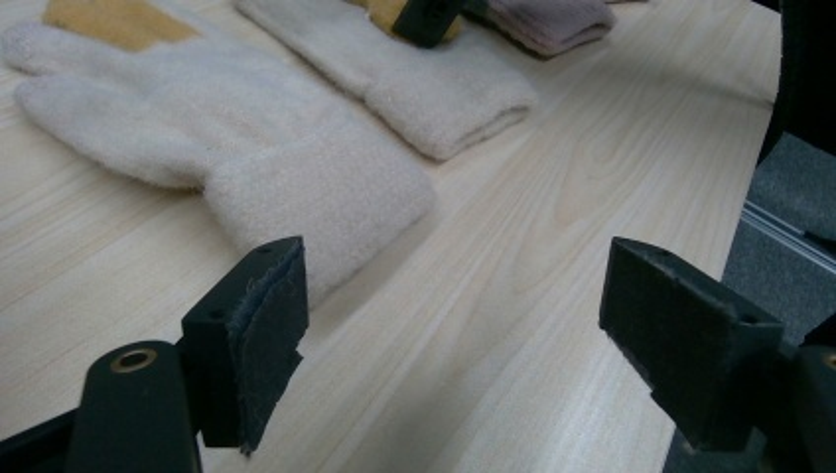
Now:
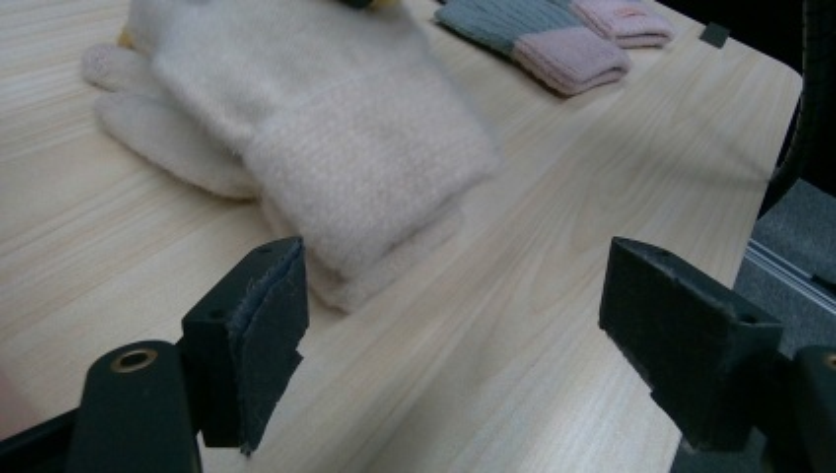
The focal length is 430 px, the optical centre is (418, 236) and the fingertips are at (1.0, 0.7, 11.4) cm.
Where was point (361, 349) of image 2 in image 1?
[328, 346]
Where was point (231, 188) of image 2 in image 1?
[170, 177]
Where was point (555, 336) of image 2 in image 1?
[539, 318]
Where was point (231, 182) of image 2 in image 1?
[168, 170]
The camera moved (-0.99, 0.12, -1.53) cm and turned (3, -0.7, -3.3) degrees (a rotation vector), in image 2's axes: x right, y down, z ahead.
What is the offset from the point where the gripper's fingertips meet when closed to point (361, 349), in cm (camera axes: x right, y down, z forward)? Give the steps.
Match in image 1: (328, 346)
Lens distortion: small
With the camera's turn undone = (328, 346) rotated by (-3, 0.7, 3.3) degrees = (325, 365)
Shift in x = 325 - 361 = -36 px
Pixels from centre = 325 - 418 = -93 px
Depth = (focal length * move right - pixels from centre * move ahead) / shift = (430 * (-0.99) - (-93) * (-1.53)) / (-36) = (-425.7 - 142.29) / (-36) = -567.99 / (-36) = 15.8 cm
Right of the camera = (x - centre x) * depth / focal length = (361 - 418) * 15.8 / 430 = -2.1 cm
Down from the camera = (y - centre y) * depth / focal length = (349 - 236) * 15.8 / 430 = 4.2 cm
From the fingertips = (right, down, depth) - fingertips = (-2.1, 4.2, 15.8) - (1.0, 0.7, 11.4) = (-3.1, 3.5, 4.4) cm
If I closed now, would that point be between the fingertips? no
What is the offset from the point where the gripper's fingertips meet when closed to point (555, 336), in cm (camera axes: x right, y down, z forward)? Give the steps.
Match in image 1: (539, 318)
Lens distortion: small
With the camera's turn undone = (539, 318) rotated by (-3, 0.7, 3.3) degrees = (541, 349)
Shift in x = 541 - 555 = -14 px
Pixels from centre = 541 - 418 = 123 px
Depth = (focal length * move right - pixels from centre * move ahead) / shift = (430 * (-0.99) - 123 * (-1.53)) / (-14) = (-425.7 - (-188.19)) / (-14) = -237.51 / (-14) = 17.0 cm
Right of the camera = (x - centre x) * depth / focal length = (555 - 418) * 17.0 / 430 = 5.4 cm
Down from the camera = (y - centre y) * depth / focal length = (336 - 236) * 17.0 / 430 = 4.0 cm
From the fingertips = (right, down, depth) - fingertips = (5.4, 4.0, 17.0) - (1.0, 0.7, 11.4) = (4.4, 3.3, 5.6) cm
If I closed now, would that point be between the fingertips? no
